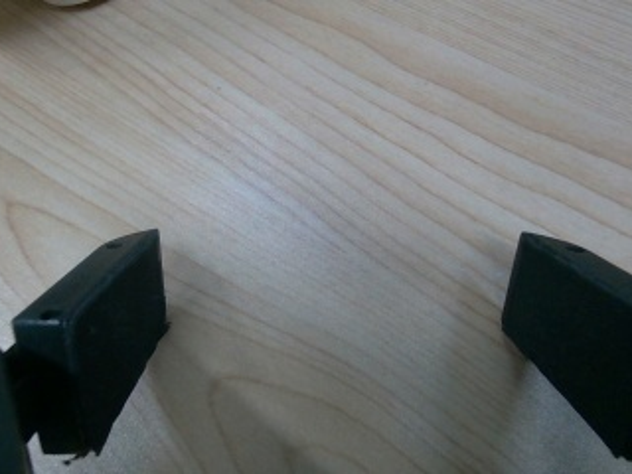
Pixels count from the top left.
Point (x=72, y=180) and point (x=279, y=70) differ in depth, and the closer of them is point (x=72, y=180).
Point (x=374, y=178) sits 12 cm from the camera.
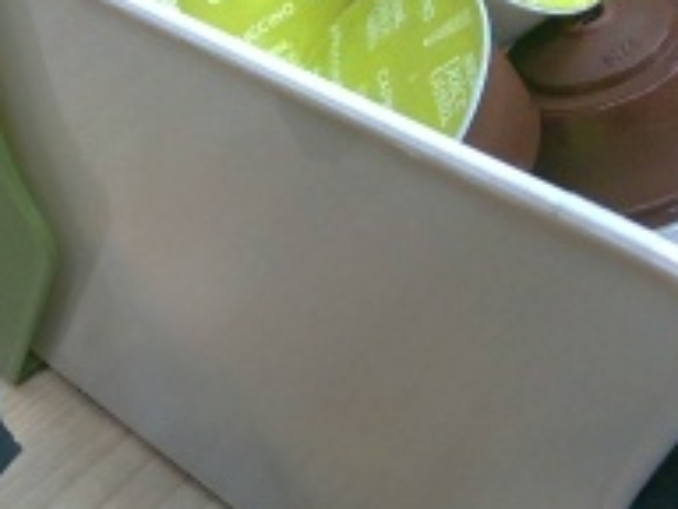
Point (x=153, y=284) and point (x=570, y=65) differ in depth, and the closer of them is point (x=153, y=284).
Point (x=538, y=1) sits 15 cm from the camera.
